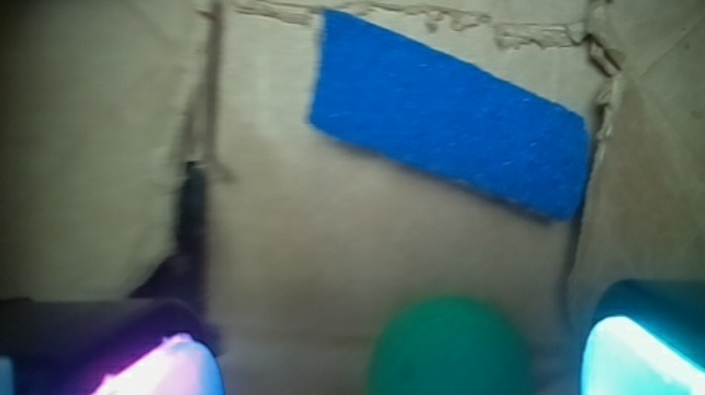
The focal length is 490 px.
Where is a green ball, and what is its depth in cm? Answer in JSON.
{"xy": [452, 382], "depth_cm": 10.7}
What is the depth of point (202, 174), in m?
0.134
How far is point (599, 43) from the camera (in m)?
0.129
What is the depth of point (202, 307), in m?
0.140
